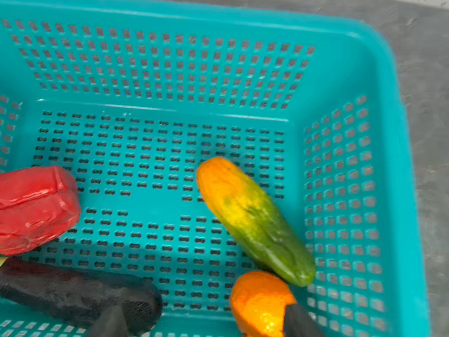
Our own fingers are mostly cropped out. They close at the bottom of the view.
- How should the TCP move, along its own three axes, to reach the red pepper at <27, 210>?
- 132 millimetres left; 45 millimetres down; 125 millimetres forward
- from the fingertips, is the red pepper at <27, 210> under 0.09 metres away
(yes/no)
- No
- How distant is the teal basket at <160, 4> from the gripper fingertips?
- 205 millimetres
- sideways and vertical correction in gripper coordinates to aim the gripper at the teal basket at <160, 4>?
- 26 millimetres left; 89 millimetres up
